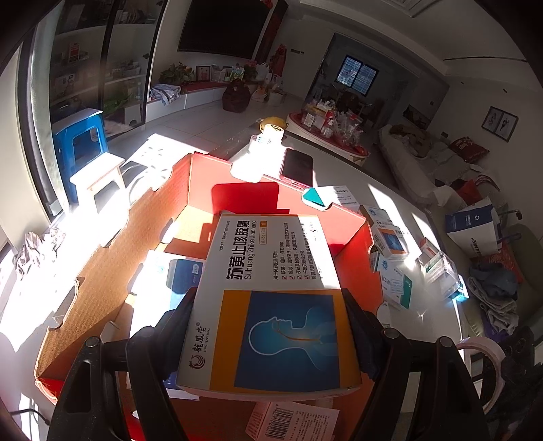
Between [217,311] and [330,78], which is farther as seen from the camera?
[330,78]

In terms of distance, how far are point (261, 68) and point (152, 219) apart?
3929 mm

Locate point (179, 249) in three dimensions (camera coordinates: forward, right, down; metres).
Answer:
(0.246, -0.112, 0.020)

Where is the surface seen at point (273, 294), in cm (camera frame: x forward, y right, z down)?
(10.7, 0.3, 3.2)

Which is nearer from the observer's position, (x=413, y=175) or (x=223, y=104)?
(x=413, y=175)

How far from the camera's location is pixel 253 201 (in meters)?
0.269

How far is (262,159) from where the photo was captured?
456 mm

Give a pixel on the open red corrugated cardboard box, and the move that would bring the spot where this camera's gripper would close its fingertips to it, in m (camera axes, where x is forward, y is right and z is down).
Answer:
(203, 176), offset (0.123, -0.083, -0.109)

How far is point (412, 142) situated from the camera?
252.2 centimetres

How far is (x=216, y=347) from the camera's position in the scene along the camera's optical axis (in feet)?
0.269

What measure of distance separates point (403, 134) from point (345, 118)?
7.366ft

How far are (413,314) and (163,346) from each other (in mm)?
396

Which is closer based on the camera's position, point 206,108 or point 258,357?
point 258,357

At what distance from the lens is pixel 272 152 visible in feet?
1.563

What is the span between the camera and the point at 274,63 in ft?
9.924

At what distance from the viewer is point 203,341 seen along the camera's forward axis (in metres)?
0.084

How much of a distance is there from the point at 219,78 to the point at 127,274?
2.951 metres

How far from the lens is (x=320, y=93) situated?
484.8 centimetres

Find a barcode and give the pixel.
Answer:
(279, 422)
